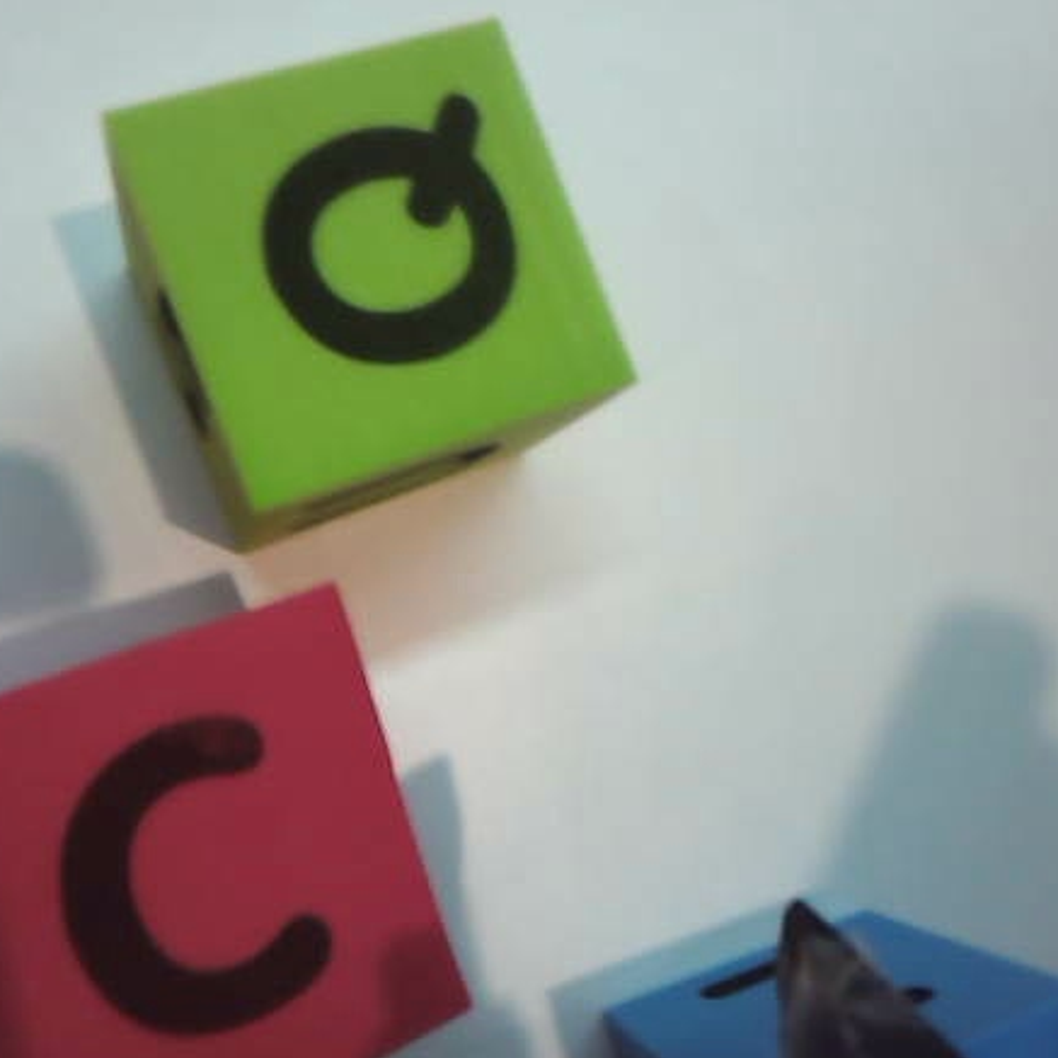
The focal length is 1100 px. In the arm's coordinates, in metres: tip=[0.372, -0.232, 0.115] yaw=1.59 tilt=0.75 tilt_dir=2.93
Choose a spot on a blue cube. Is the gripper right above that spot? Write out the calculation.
Blue cube: at (1022, 1022)
Where the gripper would land: (312, 898)
Gap right in the image ≈ 0.090 m
Gap up in the image ≈ -0.016 m
Image right, in the arm's axes = (cos(yaw), sin(yaw)) = (cos(1.59), sin(1.59)) = (-0.019, 1.000)
Image up, in the arm's axes = (-sin(yaw), cos(yaw)) = (-1.000, -0.019)
Move = gap right · image right + gap up · image up = 0.090 · (-0.019, 1.000) + (-0.016) · (-1.000, -0.019) = (0.014, 0.090) m
Target = tip + move = (0.372, -0.232) + (0.014, 0.090) = (0.386, -0.142) m
Distance to move = √(0.014² + 0.090²) = 0.091 m
Lined up (within 0.02 m)? 0.091 ≥ 0.02, so no
